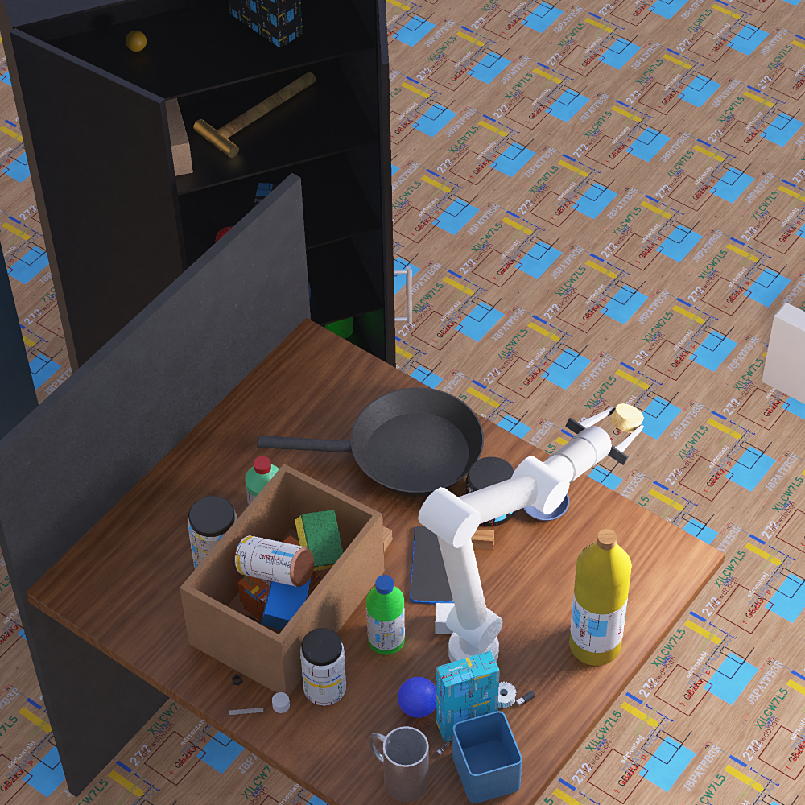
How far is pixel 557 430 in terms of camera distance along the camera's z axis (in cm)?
472.8

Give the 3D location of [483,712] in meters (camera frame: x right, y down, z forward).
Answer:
(0.131, 0.501, 3.376)

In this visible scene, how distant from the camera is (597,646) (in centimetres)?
345.1

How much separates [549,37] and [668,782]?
88.05 inches

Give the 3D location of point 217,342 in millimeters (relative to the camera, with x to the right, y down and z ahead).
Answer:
(-332, -108, 3751)

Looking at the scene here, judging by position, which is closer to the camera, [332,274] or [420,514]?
[420,514]

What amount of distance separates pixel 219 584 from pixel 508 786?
0.594 m

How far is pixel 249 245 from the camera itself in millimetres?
3682

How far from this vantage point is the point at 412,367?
4.850m

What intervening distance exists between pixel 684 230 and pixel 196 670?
2.107 metres

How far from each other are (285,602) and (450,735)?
13.73 inches

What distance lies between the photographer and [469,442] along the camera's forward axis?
3.787m

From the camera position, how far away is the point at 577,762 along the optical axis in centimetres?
419.2

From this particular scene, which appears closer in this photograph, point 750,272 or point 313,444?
point 313,444

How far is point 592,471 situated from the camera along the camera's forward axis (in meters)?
4.653

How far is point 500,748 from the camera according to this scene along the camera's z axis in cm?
339.8

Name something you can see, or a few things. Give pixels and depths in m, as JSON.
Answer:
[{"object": "mug", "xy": [403, 762], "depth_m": 3.381}, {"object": "ball", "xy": [417, 697], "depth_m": 3.392}]
